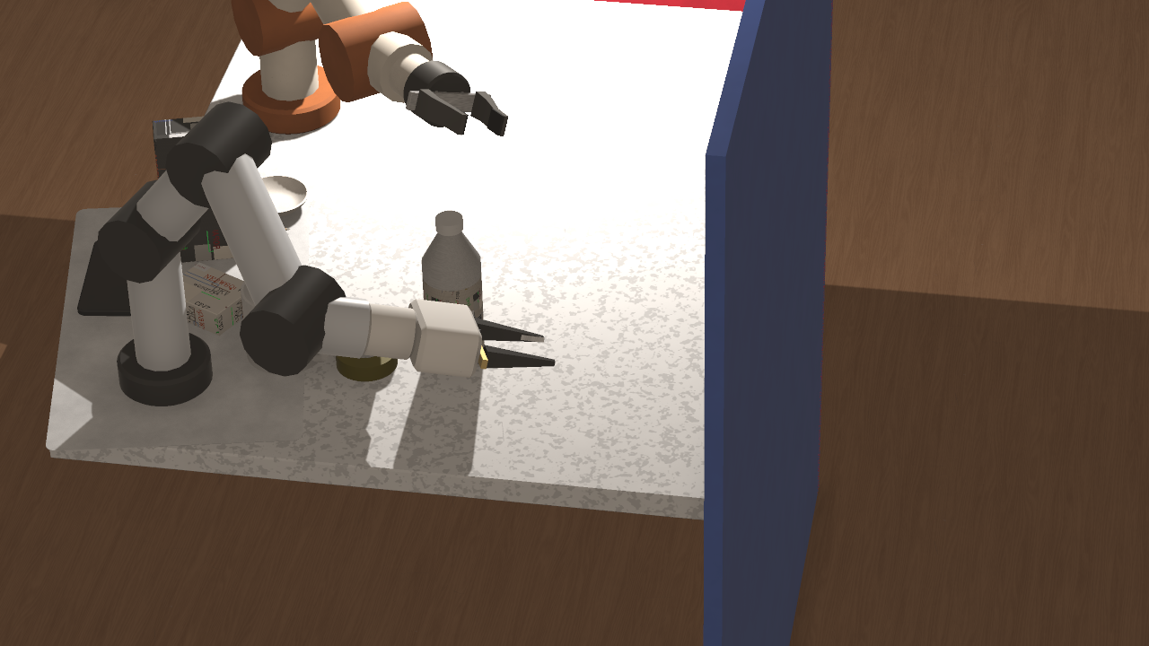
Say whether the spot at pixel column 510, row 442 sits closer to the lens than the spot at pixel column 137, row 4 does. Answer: Yes
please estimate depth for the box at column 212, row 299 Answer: 12.6ft
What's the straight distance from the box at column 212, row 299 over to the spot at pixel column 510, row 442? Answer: 1.3ft
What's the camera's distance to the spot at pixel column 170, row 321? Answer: 12.1ft
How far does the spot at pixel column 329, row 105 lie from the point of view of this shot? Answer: 13.6ft
